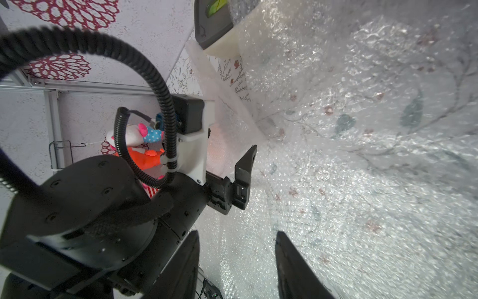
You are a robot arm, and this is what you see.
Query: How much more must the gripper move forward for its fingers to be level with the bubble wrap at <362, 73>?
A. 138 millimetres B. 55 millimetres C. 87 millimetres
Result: A. 138 millimetres
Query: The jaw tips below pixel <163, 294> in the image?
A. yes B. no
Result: B. no
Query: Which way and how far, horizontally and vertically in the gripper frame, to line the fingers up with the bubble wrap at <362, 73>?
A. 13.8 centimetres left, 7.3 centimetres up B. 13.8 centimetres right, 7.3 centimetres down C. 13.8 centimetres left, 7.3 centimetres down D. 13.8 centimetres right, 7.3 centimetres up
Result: D. 13.8 centimetres right, 7.3 centimetres up
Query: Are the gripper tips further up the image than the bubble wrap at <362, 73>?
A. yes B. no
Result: B. no
